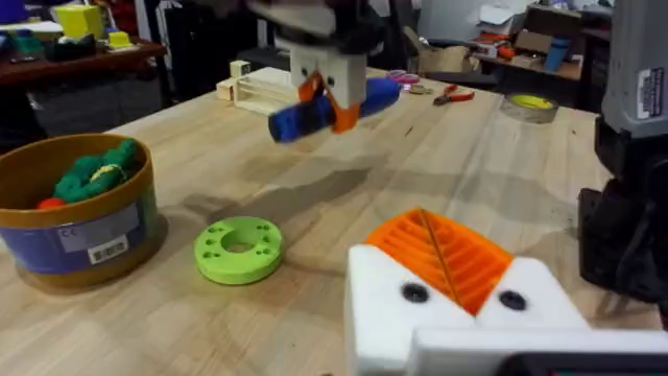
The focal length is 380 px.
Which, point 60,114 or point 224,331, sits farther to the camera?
point 60,114

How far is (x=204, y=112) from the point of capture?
2.344 feet

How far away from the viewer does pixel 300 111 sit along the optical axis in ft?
1.303

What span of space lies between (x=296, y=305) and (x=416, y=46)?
1.410 m

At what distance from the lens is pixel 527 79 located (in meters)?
1.892

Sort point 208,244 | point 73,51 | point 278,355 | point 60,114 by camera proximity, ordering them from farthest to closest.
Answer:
point 60,114 > point 73,51 > point 208,244 > point 278,355

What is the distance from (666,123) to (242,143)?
519 mm

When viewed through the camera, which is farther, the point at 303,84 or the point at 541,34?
the point at 541,34

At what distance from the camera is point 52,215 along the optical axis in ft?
0.960

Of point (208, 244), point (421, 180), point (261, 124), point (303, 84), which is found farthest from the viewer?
point (261, 124)

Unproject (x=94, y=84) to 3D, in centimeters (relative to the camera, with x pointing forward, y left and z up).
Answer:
(325.4, 202.6, 92.4)

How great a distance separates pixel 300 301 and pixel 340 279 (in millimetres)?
49

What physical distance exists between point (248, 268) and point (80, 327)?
14.4 centimetres

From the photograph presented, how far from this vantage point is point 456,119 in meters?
0.753

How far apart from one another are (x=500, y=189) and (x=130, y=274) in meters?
0.477

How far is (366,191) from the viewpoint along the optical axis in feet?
1.694

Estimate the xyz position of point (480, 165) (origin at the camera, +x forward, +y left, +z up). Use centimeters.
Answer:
(60.0, -23.6, 4.2)

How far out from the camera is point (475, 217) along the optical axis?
48.0 centimetres

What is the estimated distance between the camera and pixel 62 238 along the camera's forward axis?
30.6cm

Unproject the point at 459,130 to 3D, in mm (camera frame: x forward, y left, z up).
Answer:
(710, -241, 116)

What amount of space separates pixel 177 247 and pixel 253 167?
182 mm

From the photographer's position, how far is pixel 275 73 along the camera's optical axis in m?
0.761

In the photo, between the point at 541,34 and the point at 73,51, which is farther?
the point at 541,34
